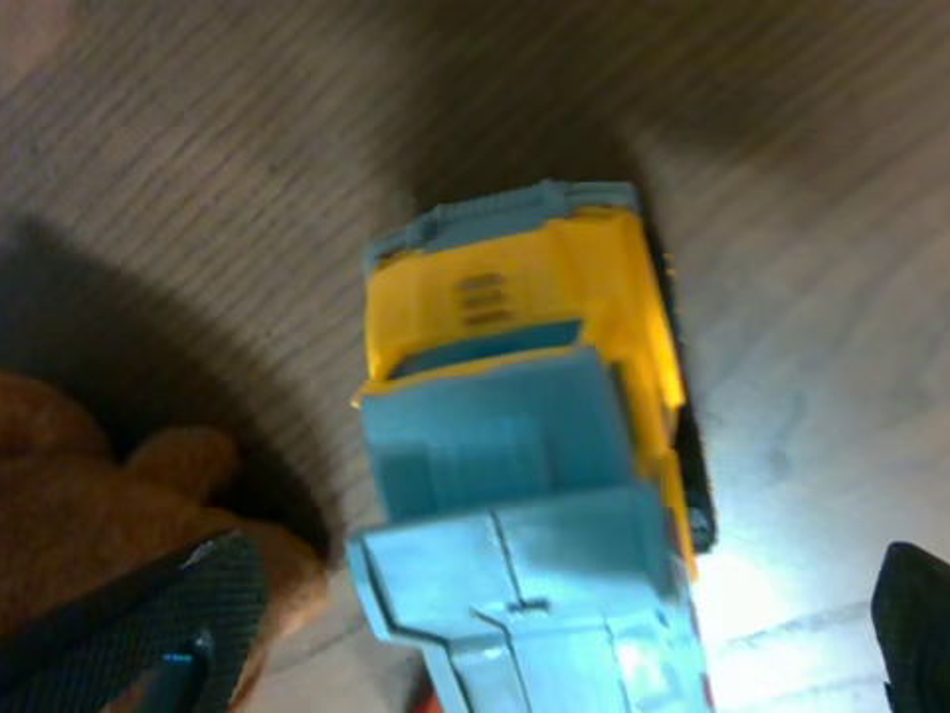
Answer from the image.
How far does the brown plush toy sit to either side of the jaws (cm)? left: 10.6 centimetres
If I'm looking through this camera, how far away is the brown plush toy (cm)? ~13.4 centimetres
